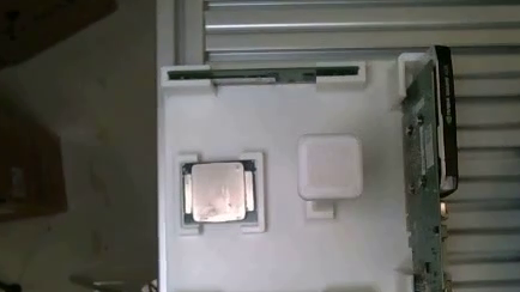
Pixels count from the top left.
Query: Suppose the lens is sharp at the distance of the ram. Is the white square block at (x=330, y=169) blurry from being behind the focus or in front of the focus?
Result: in front of the focus
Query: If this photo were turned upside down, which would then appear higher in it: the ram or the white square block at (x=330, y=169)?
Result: the white square block
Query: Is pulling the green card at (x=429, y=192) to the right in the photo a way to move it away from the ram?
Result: yes
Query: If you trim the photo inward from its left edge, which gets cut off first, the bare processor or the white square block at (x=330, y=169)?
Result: the bare processor
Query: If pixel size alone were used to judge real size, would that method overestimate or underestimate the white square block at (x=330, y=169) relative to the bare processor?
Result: overestimate
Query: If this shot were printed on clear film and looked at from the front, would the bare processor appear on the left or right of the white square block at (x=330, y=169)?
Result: left
